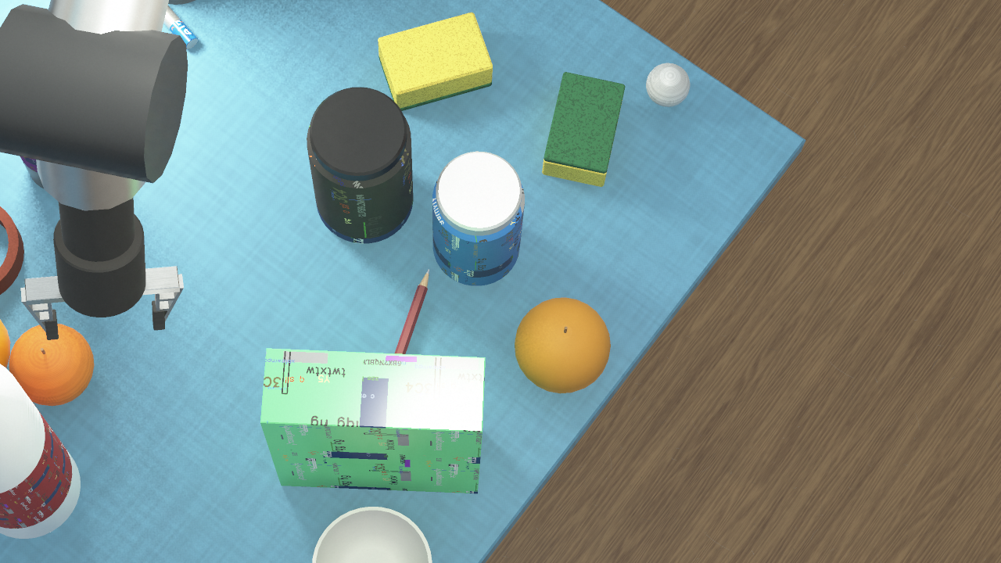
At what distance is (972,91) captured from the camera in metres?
2.69

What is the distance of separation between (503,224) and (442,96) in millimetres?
220

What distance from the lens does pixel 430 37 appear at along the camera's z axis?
5.664 feet

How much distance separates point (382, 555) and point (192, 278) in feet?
0.98

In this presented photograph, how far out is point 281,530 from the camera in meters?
1.61

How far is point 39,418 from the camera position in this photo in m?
1.46

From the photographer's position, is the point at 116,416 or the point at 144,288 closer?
the point at 144,288

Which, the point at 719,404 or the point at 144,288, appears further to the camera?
the point at 719,404

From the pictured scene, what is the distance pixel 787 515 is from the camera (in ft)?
8.13

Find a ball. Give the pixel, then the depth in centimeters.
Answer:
(668,84), 171.9 centimeters

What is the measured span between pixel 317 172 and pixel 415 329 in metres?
0.18

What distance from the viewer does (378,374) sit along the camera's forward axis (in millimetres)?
1450

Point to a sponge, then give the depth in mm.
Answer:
[435,61], 1719 mm

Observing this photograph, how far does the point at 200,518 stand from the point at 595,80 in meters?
0.52

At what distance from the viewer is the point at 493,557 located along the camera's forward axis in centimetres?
244.9

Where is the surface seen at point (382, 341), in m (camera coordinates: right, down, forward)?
(-0.103, 0.052, 1.670)

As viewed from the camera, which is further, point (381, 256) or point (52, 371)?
point (381, 256)

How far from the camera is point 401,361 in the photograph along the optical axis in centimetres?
145.4

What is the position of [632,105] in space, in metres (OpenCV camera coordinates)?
(0.121, -0.161, 1.753)
